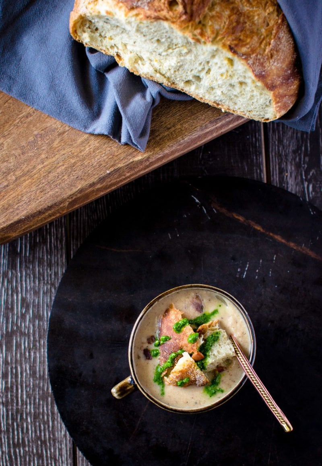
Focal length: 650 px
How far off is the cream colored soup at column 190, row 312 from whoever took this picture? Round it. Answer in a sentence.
The cream colored soup at column 190, row 312 appears at a camera distance of 0.57 meters.
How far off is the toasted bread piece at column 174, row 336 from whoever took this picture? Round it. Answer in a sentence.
The toasted bread piece at column 174, row 336 appears at a camera distance of 0.56 meters.
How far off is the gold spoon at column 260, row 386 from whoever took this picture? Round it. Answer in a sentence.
The gold spoon at column 260, row 386 appears at a camera distance of 0.55 meters.
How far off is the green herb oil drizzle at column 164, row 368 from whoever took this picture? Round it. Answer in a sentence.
The green herb oil drizzle at column 164, row 368 appears at a camera distance of 0.56 meters.
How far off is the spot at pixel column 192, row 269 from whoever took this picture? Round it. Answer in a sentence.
The spot at pixel column 192, row 269 appears at a camera distance of 0.62 meters.
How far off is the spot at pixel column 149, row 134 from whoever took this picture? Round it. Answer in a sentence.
The spot at pixel column 149, row 134 appears at a camera distance of 0.58 meters.
